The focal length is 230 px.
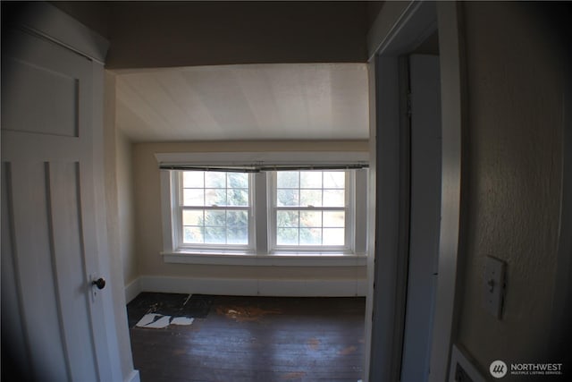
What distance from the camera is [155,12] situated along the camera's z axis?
118cm

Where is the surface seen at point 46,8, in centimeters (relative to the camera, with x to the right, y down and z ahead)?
(-94, -71, 92)

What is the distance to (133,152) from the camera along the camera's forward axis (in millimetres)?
2721

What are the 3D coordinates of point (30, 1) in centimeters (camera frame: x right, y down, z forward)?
(-96, -71, 88)

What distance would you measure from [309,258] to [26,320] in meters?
2.24

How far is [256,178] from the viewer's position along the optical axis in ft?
8.87

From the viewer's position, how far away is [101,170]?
3.92 ft

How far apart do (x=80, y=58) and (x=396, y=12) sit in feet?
4.42

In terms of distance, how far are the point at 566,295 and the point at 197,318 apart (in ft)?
8.56

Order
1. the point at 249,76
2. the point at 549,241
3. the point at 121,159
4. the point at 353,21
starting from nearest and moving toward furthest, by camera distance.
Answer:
the point at 549,241, the point at 353,21, the point at 249,76, the point at 121,159

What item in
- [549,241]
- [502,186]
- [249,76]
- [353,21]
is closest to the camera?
[549,241]

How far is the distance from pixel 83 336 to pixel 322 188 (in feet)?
7.55

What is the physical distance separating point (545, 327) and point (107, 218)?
5.43 feet

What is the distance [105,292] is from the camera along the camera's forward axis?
3.95 ft

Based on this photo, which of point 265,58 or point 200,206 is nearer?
point 265,58

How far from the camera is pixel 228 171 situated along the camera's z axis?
2.68m

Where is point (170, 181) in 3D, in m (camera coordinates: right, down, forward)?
(-1.35, -0.11, 2.74)

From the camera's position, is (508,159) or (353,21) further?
(353,21)

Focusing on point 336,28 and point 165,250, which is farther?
point 165,250

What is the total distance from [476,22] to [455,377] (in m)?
0.79

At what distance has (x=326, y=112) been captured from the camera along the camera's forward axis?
2.03 metres

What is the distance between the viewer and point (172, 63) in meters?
1.18

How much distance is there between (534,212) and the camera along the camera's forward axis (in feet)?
1.28
